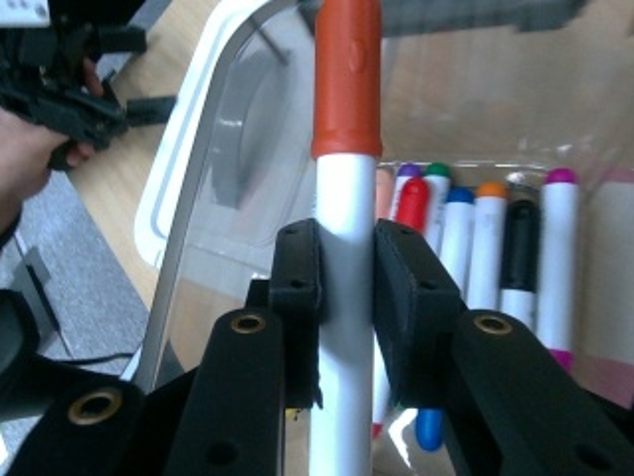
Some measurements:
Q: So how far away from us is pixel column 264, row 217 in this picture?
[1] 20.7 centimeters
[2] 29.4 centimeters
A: [2] 29.4 centimeters
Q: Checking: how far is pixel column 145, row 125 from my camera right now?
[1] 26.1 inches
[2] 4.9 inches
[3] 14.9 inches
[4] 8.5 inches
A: [3] 14.9 inches
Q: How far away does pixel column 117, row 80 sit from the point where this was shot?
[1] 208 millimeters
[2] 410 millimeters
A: [2] 410 millimeters
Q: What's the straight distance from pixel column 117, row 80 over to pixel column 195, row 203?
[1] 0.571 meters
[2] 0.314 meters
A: [2] 0.314 meters
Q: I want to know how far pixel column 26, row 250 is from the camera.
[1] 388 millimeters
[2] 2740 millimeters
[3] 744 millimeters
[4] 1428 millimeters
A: [4] 1428 millimeters
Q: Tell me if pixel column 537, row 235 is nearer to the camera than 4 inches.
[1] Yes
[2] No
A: [2] No
